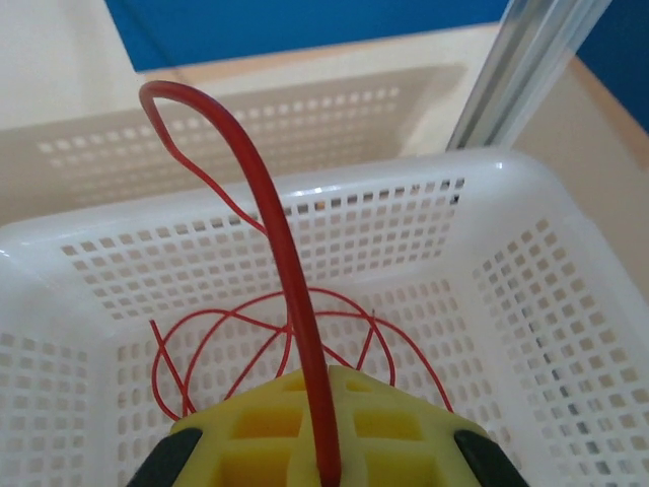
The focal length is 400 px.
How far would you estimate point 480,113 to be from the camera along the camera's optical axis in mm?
341

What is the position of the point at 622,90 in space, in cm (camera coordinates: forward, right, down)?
(24.9, 18.9, -9.6)

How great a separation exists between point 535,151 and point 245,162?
0.33 meters

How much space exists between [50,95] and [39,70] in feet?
0.06

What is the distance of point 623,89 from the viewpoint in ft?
0.82

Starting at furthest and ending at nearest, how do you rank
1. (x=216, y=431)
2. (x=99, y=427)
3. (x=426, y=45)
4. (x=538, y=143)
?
(x=538, y=143), (x=426, y=45), (x=99, y=427), (x=216, y=431)

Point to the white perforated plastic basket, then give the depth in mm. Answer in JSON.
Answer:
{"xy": [304, 193], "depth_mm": 235}

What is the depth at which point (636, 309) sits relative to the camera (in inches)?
8.13

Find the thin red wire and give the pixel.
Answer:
[284,274]

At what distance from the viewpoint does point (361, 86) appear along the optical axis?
30.1 cm

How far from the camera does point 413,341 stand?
0.29m

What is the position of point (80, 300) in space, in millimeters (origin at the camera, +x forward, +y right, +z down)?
(250, -153, 36)

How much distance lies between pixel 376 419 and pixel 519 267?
0.23m

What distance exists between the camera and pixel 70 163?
11.26 inches

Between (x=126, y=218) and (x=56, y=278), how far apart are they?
5.8cm

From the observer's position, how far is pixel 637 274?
0.870ft

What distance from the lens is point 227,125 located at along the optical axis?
0.213ft

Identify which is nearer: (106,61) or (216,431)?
(216,431)
